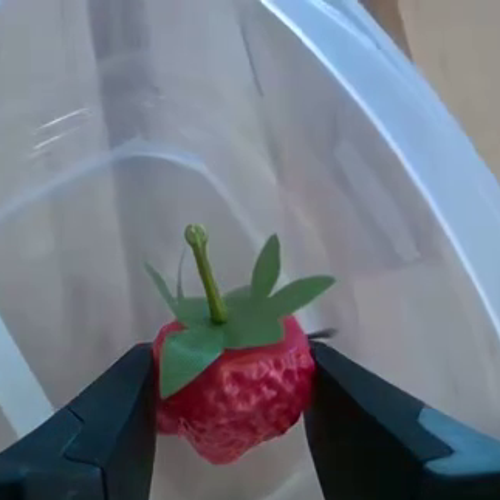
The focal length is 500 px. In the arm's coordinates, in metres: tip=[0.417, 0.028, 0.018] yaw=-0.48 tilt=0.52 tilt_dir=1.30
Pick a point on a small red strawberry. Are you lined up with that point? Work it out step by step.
Small red strawberry: at (236, 389)
Where the gripper would land: (238, 366)
Gap right in the image ≈ 0.000 m
Gap up in the image ≈ -0.004 m
Image right, in the arm's axes = (cos(yaw), sin(yaw)) = (cos(-0.48), sin(-0.48)) = (0.887, -0.462)
Image up, in the arm's axes = (-sin(yaw), cos(yaw)) = (0.462, 0.887)
Move = gap right · image right + gap up · image up = 0.000 · (0.887, -0.462) + (-0.004) · (0.462, 0.887) = (-0.002, -0.004) m
New position = tip + move = (0.417, 0.028) + (-0.002, -0.004) = (0.415, 0.024) m
Distance to move = √((-0.002)² + (-0.004)²) = 0.004 m
Lined up (within 0.02 m)? 0.004 < 0.02, so yes
